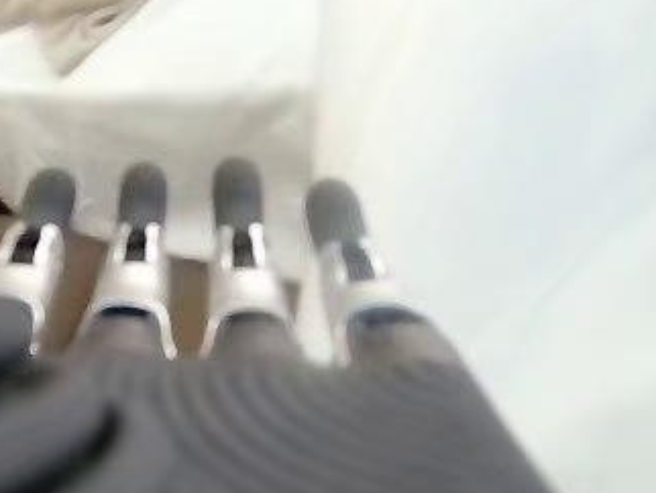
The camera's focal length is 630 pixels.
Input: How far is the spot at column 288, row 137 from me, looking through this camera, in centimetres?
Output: about 40 centimetres
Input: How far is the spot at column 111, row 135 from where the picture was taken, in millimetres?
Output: about 436 millimetres
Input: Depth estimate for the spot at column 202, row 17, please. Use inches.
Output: about 16 inches
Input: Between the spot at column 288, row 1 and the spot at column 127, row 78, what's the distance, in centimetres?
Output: about 12 centimetres
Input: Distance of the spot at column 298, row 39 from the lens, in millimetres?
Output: about 389 millimetres
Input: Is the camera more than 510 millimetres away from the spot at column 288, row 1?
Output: no
